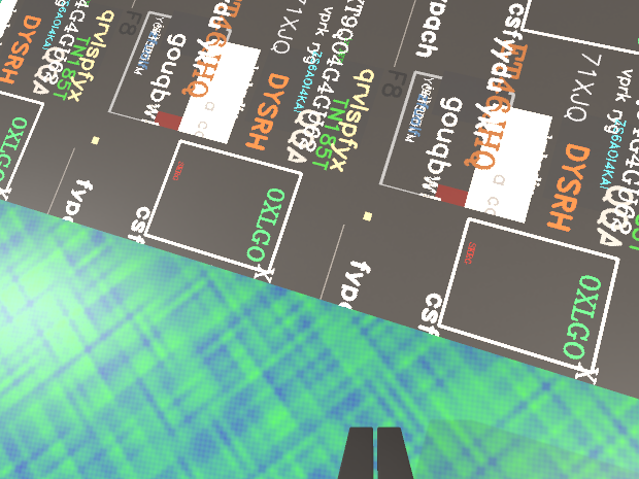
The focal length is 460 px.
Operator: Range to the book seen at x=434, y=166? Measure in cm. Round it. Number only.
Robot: 10
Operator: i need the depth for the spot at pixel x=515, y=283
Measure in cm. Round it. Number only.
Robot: 9
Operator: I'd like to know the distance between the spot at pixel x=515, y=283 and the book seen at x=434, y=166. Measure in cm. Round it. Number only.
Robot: 3
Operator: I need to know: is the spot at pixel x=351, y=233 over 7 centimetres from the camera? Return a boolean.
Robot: True
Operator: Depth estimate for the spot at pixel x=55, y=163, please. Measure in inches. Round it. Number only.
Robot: 5
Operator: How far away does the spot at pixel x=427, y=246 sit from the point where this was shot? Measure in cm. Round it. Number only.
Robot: 10
